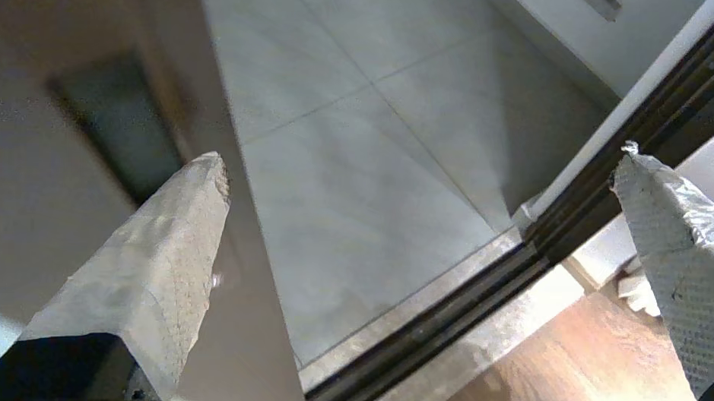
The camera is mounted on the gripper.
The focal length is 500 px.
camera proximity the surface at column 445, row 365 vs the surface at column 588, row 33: the surface at column 445, row 365
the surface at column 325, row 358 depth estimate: 1116mm
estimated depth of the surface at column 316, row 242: 1225mm
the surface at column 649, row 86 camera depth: 742mm
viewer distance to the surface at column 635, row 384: 1099mm
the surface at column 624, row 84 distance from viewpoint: 1404mm
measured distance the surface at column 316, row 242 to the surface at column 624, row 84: 1009mm
